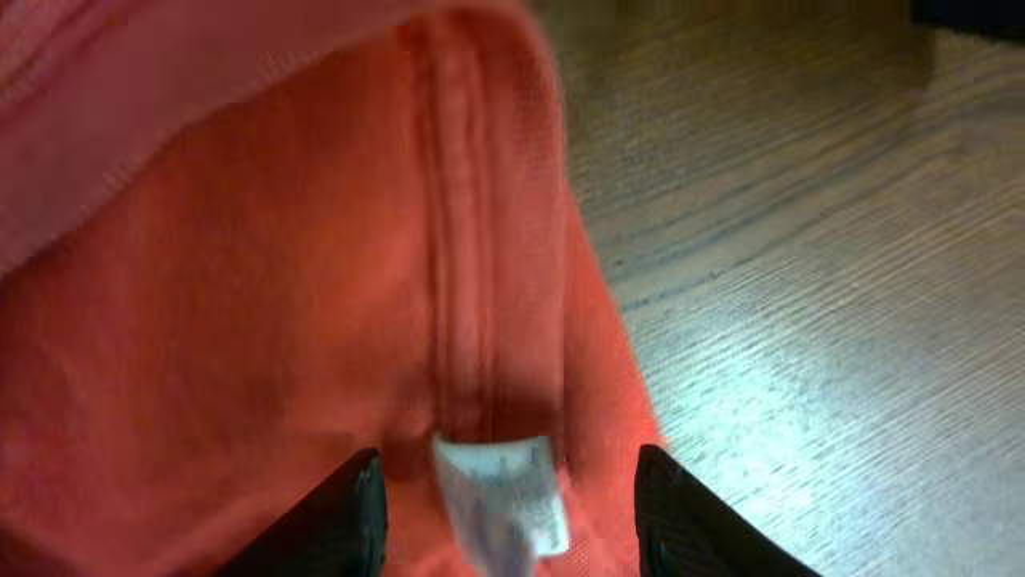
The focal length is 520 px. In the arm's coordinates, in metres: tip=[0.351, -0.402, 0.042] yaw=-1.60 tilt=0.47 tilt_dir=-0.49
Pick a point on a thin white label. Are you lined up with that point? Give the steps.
Thin white label: pixel (510, 497)
Going straight down, the gripper lands at: (474, 408)
Offset right in the picture ≈ 0.010 m
Offset up in the picture ≈ -0.023 m
Picture right, in the arm's axes = (cos(yaw), sin(yaw)) = (cos(-1.60), sin(-1.60)) = (-0.029, -1.000)
Picture up, in the arm's axes = (-sin(yaw), cos(yaw)) = (1.000, -0.029)
Move = offset right · picture right + offset up · picture up = 0.010 · (-0.029, -1.000) + (-0.023) · (1.000, -0.029) = (-0.023, -0.009) m
Target = tip + move = (0.351, -0.402) + (-0.023, -0.009) = (0.328, -0.411) m
Distance to move = √((-0.023)² + (-0.009)²) = 0.025 m
Lined up (within 0.02 m)? 0.025 ≥ 0.02, so no
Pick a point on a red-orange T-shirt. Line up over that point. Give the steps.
Red-orange T-shirt: pixel (241, 319)
Going straight down, the gripper lands at: (474, 408)
Offset right in the picture ≈ -0.058 m
Offset up in the picture ≈ 0.024 m
Picture right, in the arm's axes = (cos(yaw), sin(yaw)) = (cos(-1.60), sin(-1.60)) = (-0.029, -1.000)
Picture up, in the arm's axes = (-sin(yaw), cos(yaw)) = (1.000, -0.029)
Move = offset right · picture right + offset up · picture up = -0.058 · (-0.029, -1.000) + 0.024 · (1.000, -0.029) = (0.026, 0.057) m
Target = tip + move = (0.351, -0.402) + (0.026, 0.057) = (0.377, -0.345) m
Distance to move = √(0.026² + 0.057²) = 0.063 m
Lined up already (within 0.02 m)? 0.063 ≥ 0.02, so no
